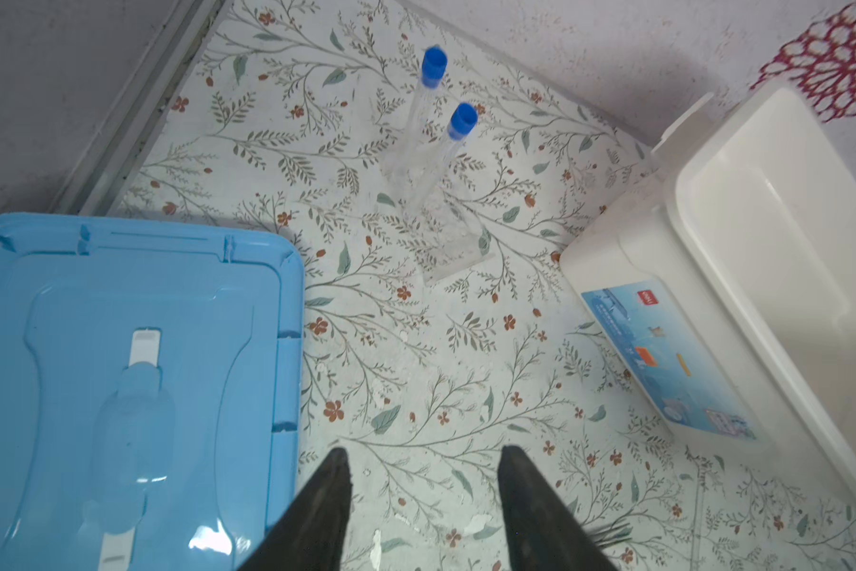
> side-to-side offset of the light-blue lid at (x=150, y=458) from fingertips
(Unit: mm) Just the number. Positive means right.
-218
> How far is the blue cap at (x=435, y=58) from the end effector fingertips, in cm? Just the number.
21.7
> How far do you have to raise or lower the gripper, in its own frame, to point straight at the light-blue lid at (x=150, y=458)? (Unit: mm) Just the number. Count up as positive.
-142
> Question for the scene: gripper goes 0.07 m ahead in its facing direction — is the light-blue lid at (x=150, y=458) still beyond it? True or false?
True.
